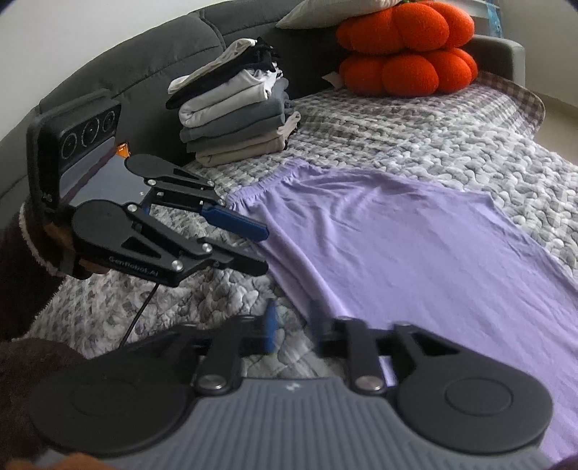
[request] Say the depth of point (x=508, y=178).
(a) 8.6 in
(b) 6.0 in
[reply] (a)
[request] How far is it from point (x=343, y=296) over to point (x=153, y=303)?
(a) 2.4 in
(b) 8.7 in
(c) 4.5 in
[reply] (b)
[request] need distance point (x=316, y=163) to point (x=152, y=93)
(a) 19.7 in
(b) 39.7 in
(c) 28.0 in
[reply] (a)
[request] Of the two, point (x=316, y=163) and point (x=152, y=93), which one is farther back?
(a) point (x=316, y=163)
(b) point (x=152, y=93)
[reply] (b)
[request] For this image, determine the depth of point (x=279, y=44).
(a) 12.7 in
(b) 25.3 in
[reply] (b)
[request] Give me the range from the camera to point (x=383, y=34).
(a) 17.2 in
(b) 8.6 in
(c) 34.2 in
(d) 68.3 in
[reply] (a)
[request] Compute the depth of point (x=153, y=303) in camera coordinates.
(a) 4.4 in
(b) 6.9 in
(c) 10.9 in
[reply] (c)
[request] What is the distance between point (x=508, y=178) and point (x=383, y=34), measured point to point?
(a) 32.8 in
(b) 61.7 in
(c) 17.4 in
[reply] (c)
